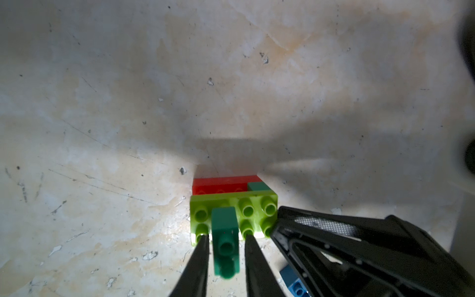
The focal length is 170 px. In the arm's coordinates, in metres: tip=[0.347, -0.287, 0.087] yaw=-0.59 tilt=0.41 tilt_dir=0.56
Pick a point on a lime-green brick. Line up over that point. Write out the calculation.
Lime-green brick: pixel (256, 208)
Spot straight below the gripper: (230, 243)
Error right in the picture ≈ 0.023 m
Error up in the picture ≈ 0.008 m
Picture right, in the arm's axes = (cos(yaw), sin(yaw)) = (cos(-0.59), sin(-0.59)) = (0.831, -0.556)
Picture up, in the arm's axes = (-sin(yaw), cos(yaw)) = (0.556, 0.831)
Move = error right × picture right + error up × picture up = 0.023 × (0.831, -0.556) + 0.008 × (0.556, 0.831) = (0.024, -0.006) m
Target = tip + move = (0.347, -0.287) + (0.024, -0.006) = (0.371, -0.293) m
Distance to move = √(0.024² + (-0.006)²) = 0.025 m
Lined up before the move (within 0.02 m)? 0.025 ≥ 0.02, so no
